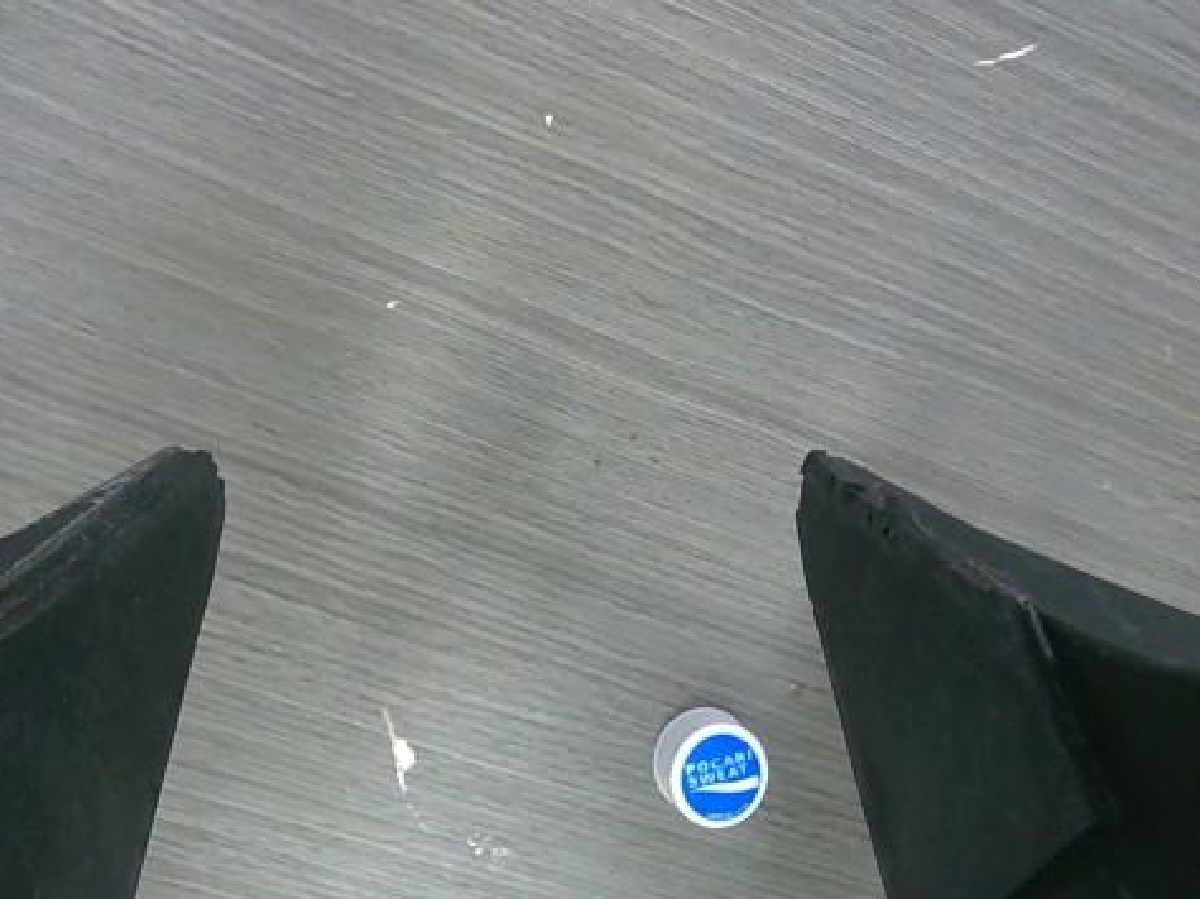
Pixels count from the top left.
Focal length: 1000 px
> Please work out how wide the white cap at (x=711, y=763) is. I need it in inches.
1.3 inches, roughly.
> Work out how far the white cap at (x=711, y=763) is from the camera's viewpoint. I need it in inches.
Around 10.9 inches.
